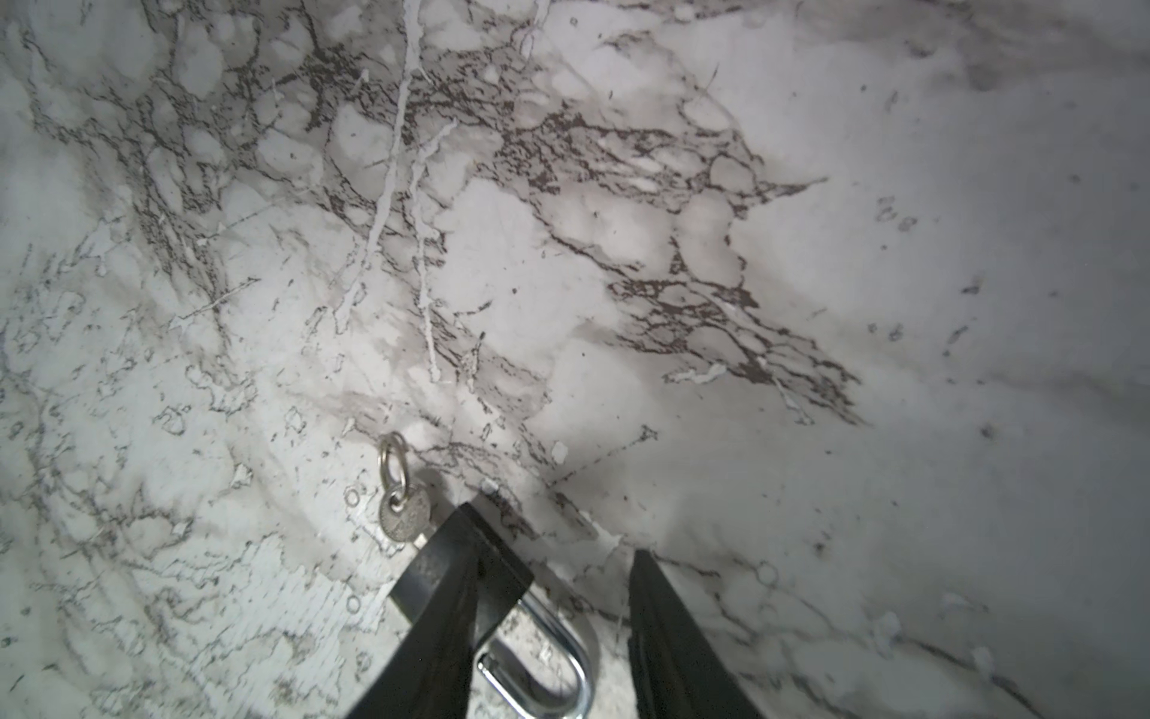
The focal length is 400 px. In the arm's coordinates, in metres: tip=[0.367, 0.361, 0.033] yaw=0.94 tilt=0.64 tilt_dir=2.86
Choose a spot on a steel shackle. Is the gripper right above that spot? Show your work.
Steel shackle: at (575, 653)
Spot straight below the gripper: (570, 545)
Gap right in the picture ≈ 0.002 m
Gap up in the picture ≈ -0.027 m
Picture right, in the arm's axes = (cos(yaw), sin(yaw)) = (cos(0.94), sin(0.94)) = (0.590, 0.808)
Picture up, in the arm's axes = (-sin(yaw), cos(yaw)) = (-0.808, 0.590)
Move = gap right · picture right + gap up · picture up = 0.002 · (0.590, 0.808) + (-0.027) · (-0.808, 0.590) = (0.023, -0.014) m
Target = tip + move = (0.367, 0.361) + (0.023, -0.014) = (0.390, 0.347) m
Distance to move = √(0.023² + (-0.014)²) = 0.027 m
Lined up (within 0.02 m)? 0.027 ≥ 0.02, so no
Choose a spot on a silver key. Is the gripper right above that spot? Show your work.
Silver key: at (405, 514)
Spot straight below the gripper: (570, 545)
Gap right in the picture ≈ -0.051 m
Gap up in the picture ≈ 0.005 m
Picture right, in the arm's axes = (cos(yaw), sin(yaw)) = (cos(0.94), sin(0.94)) = (0.590, 0.808)
Picture up, in the arm's axes = (-sin(yaw), cos(yaw)) = (-0.808, 0.590)
Move = gap right · picture right + gap up · picture up = -0.051 · (0.590, 0.808) + 0.005 · (-0.808, 0.590) = (-0.034, -0.038) m
Target = tip + move = (0.367, 0.361) + (-0.034, -0.038) = (0.333, 0.323) m
Distance to move = √((-0.034)² + (-0.038)²) = 0.051 m
Lined up (within 0.02 m)? 0.051 ≥ 0.02, so no
